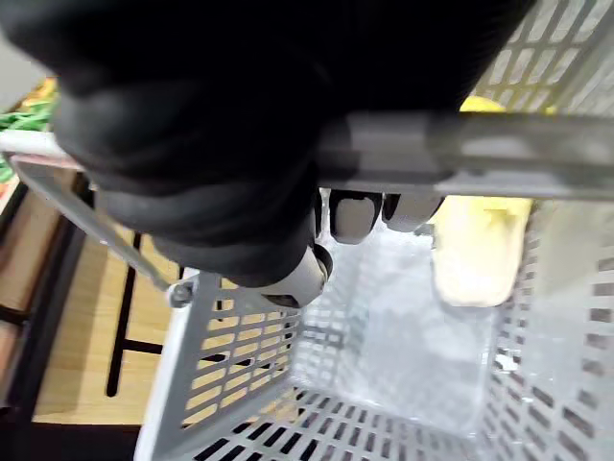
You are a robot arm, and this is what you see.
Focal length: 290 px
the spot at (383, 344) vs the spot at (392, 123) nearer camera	spot at (392, 123)
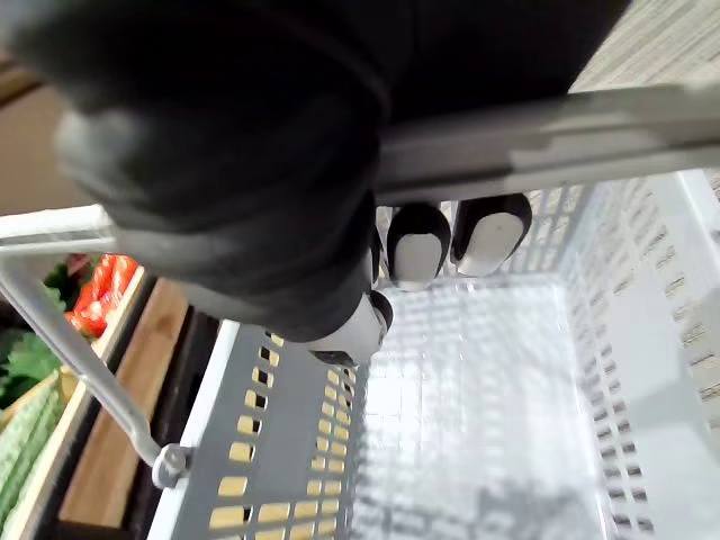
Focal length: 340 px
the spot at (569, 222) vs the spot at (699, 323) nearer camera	spot at (699, 323)
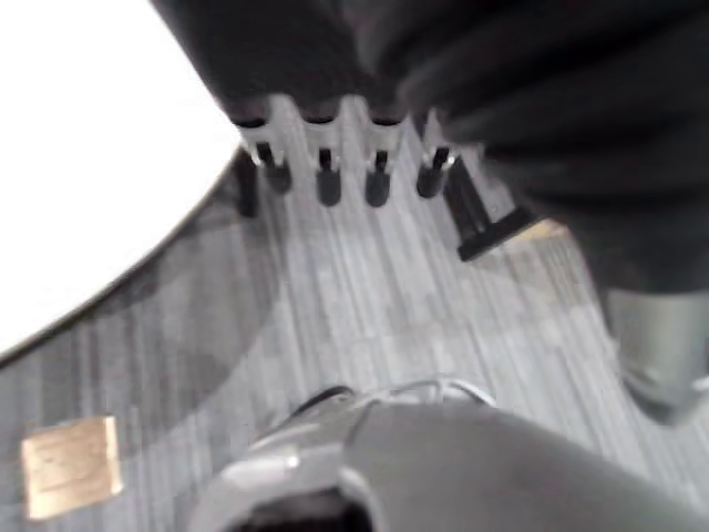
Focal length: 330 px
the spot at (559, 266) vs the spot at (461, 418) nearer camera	spot at (461, 418)
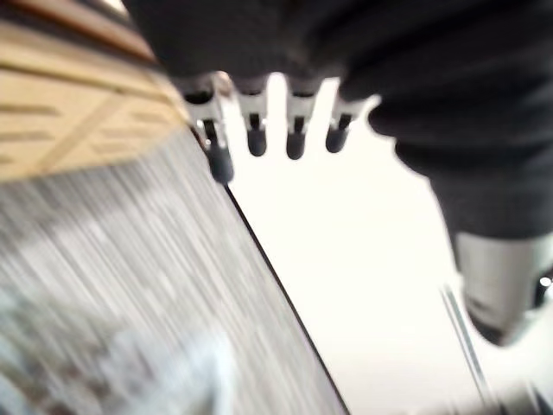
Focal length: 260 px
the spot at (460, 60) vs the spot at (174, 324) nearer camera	spot at (460, 60)
